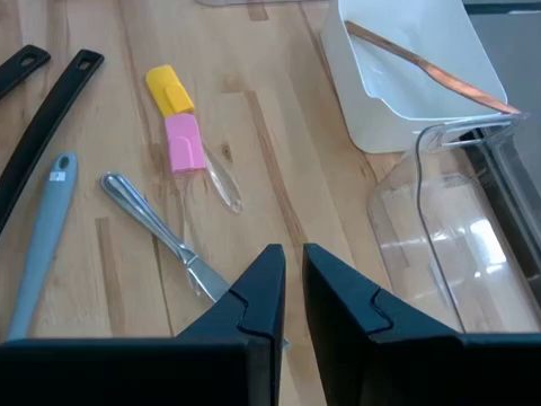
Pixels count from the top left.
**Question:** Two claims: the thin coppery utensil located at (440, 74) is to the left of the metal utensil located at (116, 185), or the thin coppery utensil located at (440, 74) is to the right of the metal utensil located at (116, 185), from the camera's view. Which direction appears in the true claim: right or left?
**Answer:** right

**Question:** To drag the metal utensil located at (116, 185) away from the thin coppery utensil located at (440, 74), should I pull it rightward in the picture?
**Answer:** no

